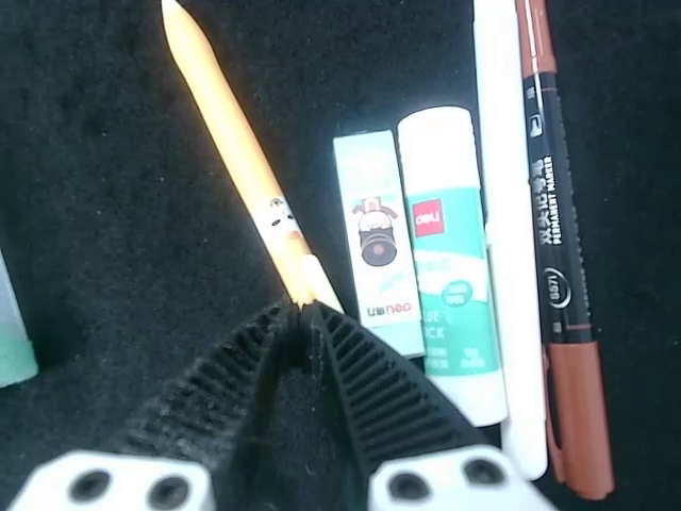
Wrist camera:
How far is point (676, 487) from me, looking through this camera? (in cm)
13 centimetres
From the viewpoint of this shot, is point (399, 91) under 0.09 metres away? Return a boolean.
false
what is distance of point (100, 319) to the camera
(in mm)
140 millimetres
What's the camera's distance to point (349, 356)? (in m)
0.10 metres
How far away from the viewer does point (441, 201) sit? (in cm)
12 centimetres
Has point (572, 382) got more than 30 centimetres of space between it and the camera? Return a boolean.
false
